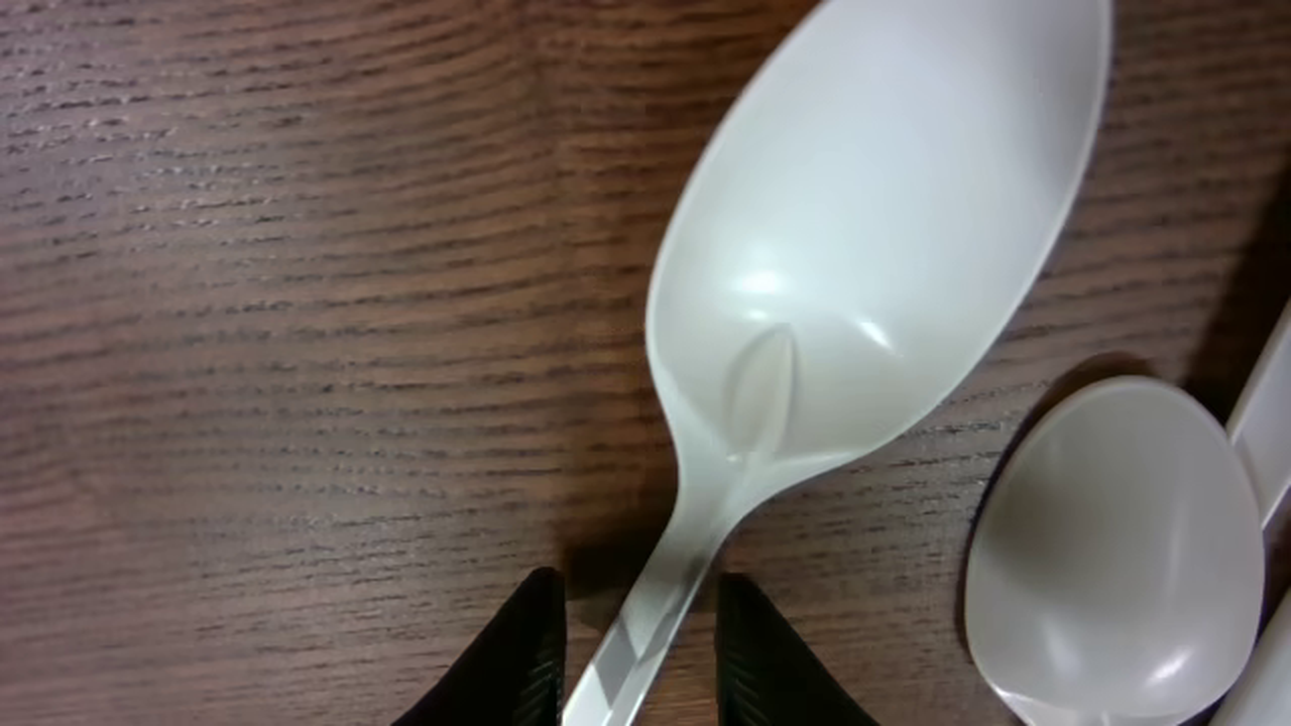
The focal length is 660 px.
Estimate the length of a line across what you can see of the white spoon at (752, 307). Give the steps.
Physical span ≈ 4.0 cm
Edges: (662, 247), (919, 418)
Span in pixels = √((919 − 662)² + (418 − 247)²) = 309 px
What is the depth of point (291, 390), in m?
0.088
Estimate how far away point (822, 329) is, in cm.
7.9
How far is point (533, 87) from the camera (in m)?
0.074
